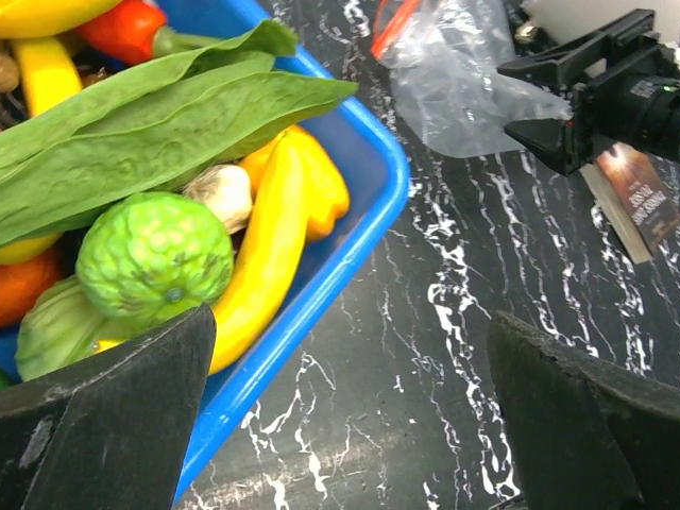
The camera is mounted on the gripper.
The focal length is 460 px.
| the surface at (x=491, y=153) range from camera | 51.2 centimeters. |
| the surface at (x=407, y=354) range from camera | 42.2 centimeters. |
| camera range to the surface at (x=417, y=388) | 41.7 centimeters. |
